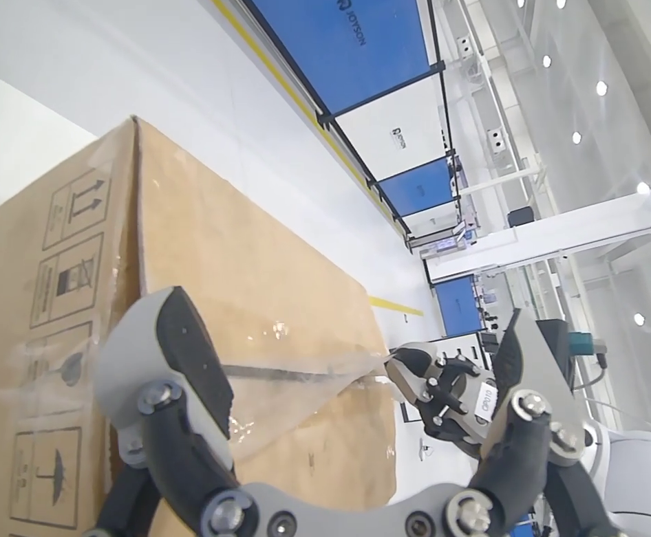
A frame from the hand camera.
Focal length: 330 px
1. Let me know how far beyond the surface at x=128, y=430 the surface at x=180, y=157 sits along the viewing direction.
9.8 centimeters.
2. Let me know how far beyond the surface at x=324, y=273 the surface at x=290, y=112 sits along the viewing direction.
213.3 centimeters.
3. Let me know how far beyond the surface at x=12, y=278 the surface at x=642, y=71 sits along the viewing direction.
391.0 centimeters.
